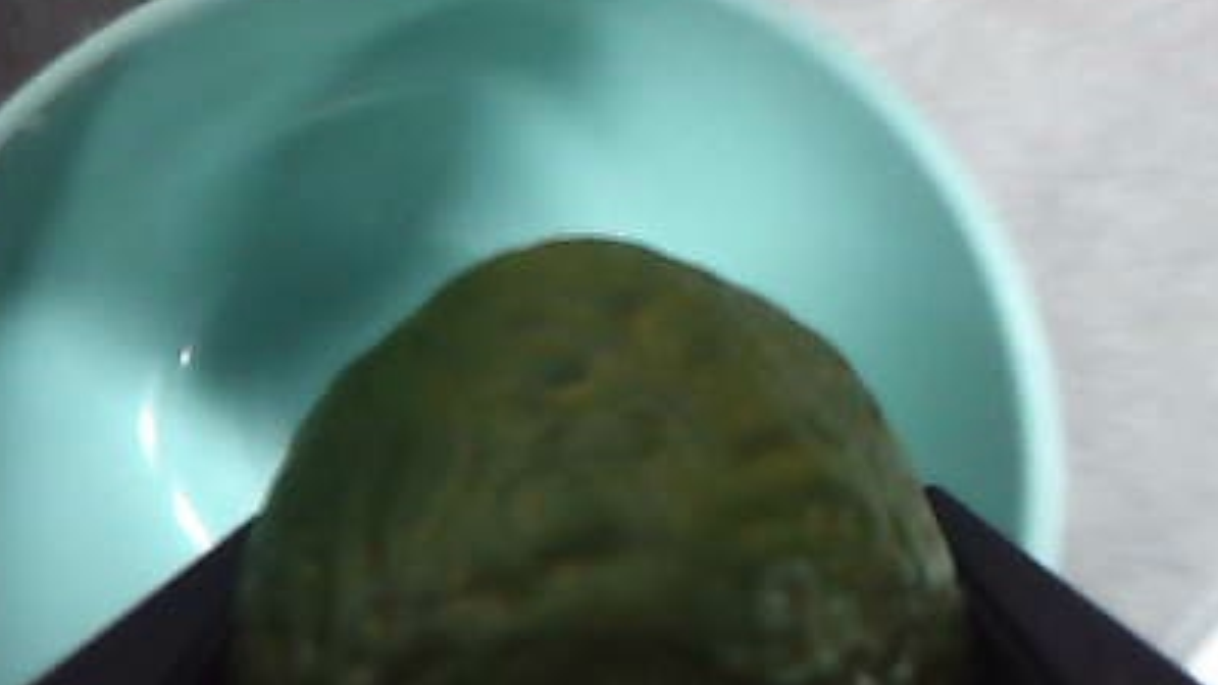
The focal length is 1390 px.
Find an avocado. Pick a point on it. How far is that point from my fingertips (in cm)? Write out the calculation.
Where the fingertips would meet: pixel (627, 533), depth ≈ 12.3 cm
Avocado: pixel (604, 634), depth ≈ 7.8 cm
Forward = object depth − fingertip depth = 7.8 − 12.3 = -4.5 cm
Right of the fingertips ≈ -0.2 cm
Down from the fingertips ≈ -0.5 cm
Distance = √(forward² + right² + down²) = √((-4.5)² + (-0.2)² + (-0.5)²) = 4.5 cm
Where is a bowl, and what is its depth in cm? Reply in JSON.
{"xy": [108, 313], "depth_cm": 16.0}
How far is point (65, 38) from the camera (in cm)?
17.5
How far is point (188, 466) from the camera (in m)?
0.170
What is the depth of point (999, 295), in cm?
16.6
